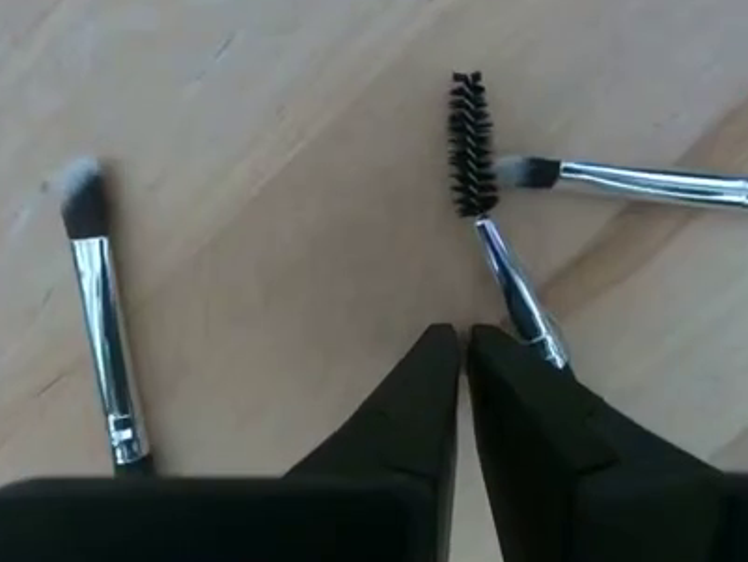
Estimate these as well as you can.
[request] To move the pale-tipped brush at pixel <97, 309> farther from the middle of the picture, which way would it have to go, left or right? Return JSON.
[reply] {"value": "left"}
[request] If the spoolie brush at pixel <472, 140> tows the pale-tipped brush at pixel <97, 309> behind it, which way is the pair heading in the image, left or right? Return JSON.
[reply] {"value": "right"}
[request] Rotate this image 180 degrees: would the pale-tipped brush at pixel <97, 309> then appear higher than the spoolie brush at pixel <472, 140>? Return JSON.
[reply] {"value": "yes"}
